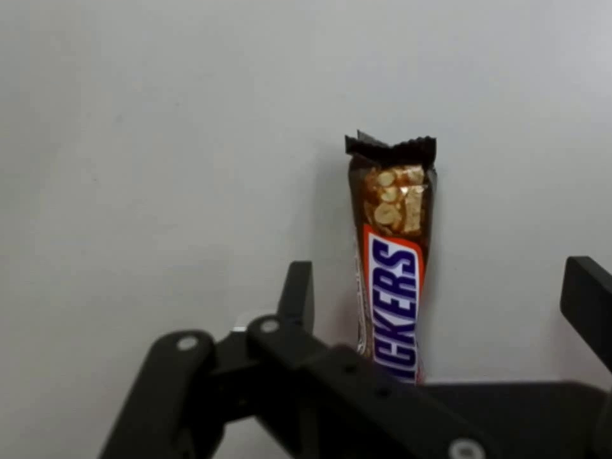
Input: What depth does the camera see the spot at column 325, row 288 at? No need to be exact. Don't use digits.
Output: twenty centimetres
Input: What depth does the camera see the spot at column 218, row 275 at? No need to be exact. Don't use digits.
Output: twenty centimetres
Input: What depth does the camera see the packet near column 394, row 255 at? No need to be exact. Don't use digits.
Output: seventeen centimetres
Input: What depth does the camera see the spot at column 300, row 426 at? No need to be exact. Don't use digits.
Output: ten centimetres
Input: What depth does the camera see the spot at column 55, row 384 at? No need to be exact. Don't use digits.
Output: twenty-one centimetres
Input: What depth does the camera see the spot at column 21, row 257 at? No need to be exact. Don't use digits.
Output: twenty centimetres
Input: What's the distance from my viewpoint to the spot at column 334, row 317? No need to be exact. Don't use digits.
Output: twenty centimetres
